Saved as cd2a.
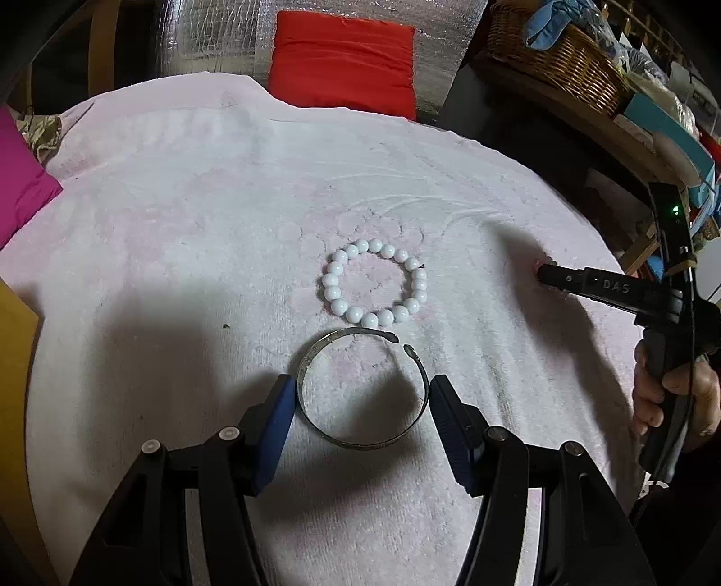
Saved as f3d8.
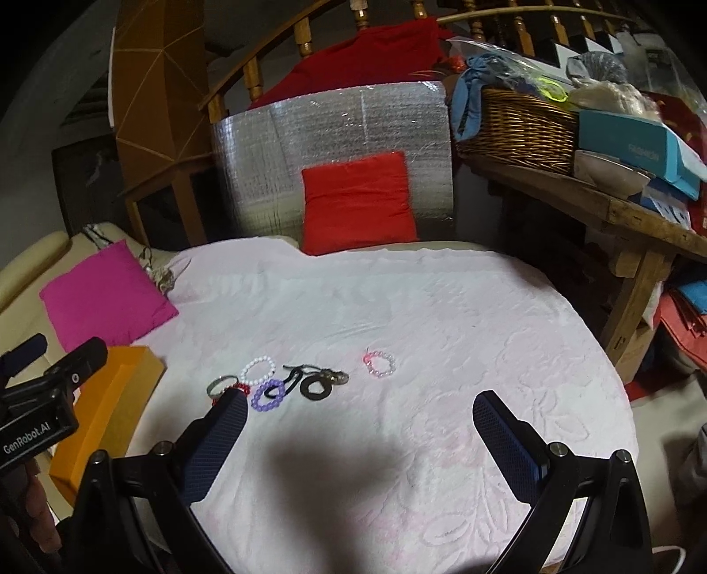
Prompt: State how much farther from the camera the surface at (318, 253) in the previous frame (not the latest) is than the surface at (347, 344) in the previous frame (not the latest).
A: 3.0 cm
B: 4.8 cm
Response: A

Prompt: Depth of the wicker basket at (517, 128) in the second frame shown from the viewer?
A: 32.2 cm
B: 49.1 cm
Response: B

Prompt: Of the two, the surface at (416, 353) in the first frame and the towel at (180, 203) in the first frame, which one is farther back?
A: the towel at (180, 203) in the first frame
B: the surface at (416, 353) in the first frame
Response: A

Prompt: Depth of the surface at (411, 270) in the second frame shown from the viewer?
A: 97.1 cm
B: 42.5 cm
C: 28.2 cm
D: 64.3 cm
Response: D

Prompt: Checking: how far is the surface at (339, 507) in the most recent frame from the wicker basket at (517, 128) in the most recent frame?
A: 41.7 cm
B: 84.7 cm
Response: B

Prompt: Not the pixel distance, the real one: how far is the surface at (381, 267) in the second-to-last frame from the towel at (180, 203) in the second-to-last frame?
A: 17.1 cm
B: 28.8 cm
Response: A

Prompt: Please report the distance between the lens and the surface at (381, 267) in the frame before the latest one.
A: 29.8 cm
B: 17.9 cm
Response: B

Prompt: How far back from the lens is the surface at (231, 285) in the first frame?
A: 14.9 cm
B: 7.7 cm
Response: A

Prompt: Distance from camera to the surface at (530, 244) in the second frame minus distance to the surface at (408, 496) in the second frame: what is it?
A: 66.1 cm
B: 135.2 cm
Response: A

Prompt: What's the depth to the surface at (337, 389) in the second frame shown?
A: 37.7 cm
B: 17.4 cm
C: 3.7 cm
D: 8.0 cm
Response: A

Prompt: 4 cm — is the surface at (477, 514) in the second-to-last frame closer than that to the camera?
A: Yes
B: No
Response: B

